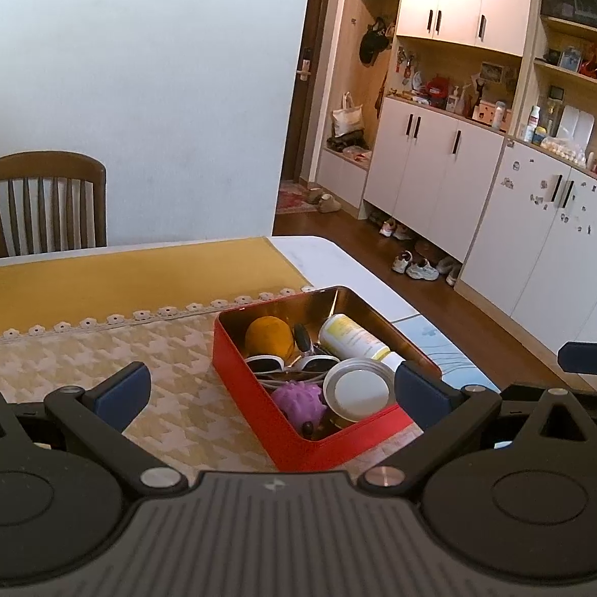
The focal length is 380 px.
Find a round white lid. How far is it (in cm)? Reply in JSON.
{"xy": [358, 387], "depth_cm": 34.8}
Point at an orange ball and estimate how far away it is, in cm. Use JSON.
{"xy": [270, 336], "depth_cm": 38.7}
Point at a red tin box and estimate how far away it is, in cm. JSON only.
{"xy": [246, 393], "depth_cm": 34.1}
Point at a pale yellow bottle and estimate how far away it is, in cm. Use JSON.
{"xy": [354, 339], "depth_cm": 40.3}
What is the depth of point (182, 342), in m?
0.433
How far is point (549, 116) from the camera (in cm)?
156.9
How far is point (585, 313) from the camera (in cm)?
138.7
